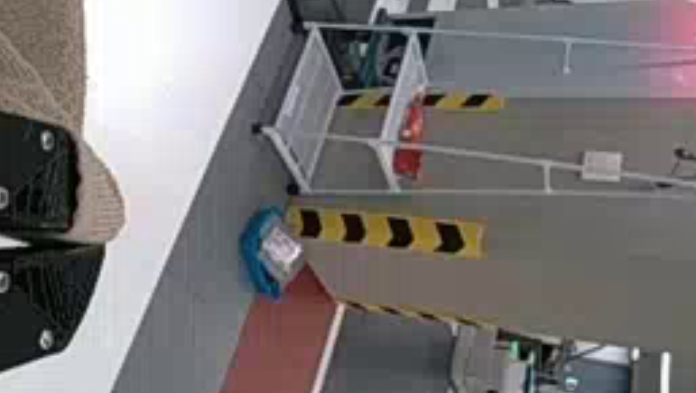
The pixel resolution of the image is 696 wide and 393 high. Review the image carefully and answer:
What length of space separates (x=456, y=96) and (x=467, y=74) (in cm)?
13.2

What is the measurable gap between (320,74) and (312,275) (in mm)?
921

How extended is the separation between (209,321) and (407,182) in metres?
0.931

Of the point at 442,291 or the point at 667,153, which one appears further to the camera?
the point at 442,291

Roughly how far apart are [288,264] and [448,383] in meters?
4.529

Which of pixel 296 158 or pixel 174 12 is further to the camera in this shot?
pixel 296 158

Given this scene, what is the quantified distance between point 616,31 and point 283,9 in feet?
4.641

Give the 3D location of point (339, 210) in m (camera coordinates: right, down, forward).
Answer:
(-0.037, 0.057, 2.377)

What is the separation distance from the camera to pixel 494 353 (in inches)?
259.92

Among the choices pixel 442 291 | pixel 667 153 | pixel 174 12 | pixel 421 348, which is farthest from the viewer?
pixel 421 348

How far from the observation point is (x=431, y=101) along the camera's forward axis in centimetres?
259.6

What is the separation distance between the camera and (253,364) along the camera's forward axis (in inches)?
89.36

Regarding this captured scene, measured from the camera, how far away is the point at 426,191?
2.198 meters

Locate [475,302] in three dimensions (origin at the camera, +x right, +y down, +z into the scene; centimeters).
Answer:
(54.2, 45.6, 255.1)

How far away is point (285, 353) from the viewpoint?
2.546 meters

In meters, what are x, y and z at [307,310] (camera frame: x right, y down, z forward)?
(-0.193, 0.534, 2.725)

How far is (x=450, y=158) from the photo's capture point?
2.401 meters

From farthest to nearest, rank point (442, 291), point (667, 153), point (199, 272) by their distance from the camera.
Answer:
point (442, 291), point (667, 153), point (199, 272)

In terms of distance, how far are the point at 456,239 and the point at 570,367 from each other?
12.049m

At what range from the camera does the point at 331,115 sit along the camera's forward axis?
8.676ft

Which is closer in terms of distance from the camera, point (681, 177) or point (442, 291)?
point (681, 177)

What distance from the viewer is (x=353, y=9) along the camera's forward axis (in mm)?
2900

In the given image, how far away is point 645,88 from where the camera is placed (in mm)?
2348
